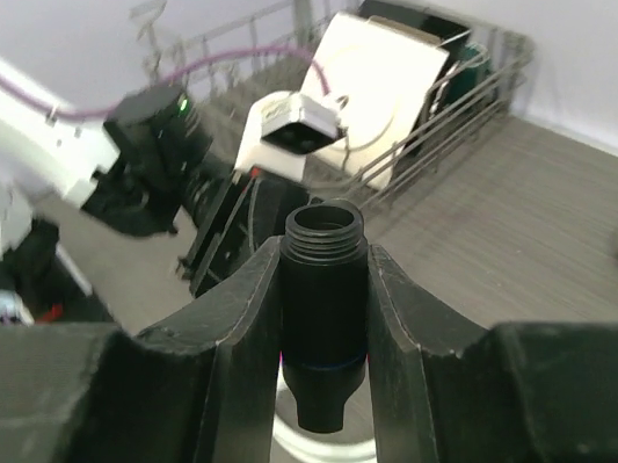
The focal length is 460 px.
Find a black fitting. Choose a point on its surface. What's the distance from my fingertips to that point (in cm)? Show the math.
Where the fingertips would meet: at (323, 250), depth ≈ 14.9 cm
Black fitting: at (325, 302), depth ≈ 11.7 cm
Ahead = object depth - fingertip depth = 11.7 - 14.9 = -3.2 cm
Right of the fingertips ≈ 0.1 cm
Down from the fingertips ≈ 1.0 cm
Distance = sqrt(ahead^2 + right^2 + down^2) = sqrt((-3.2)^2 + 0.1^2 + 1.0^2) = 3.4 cm
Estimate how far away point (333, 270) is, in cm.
11.5
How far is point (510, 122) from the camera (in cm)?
80.1
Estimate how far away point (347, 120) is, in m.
0.678
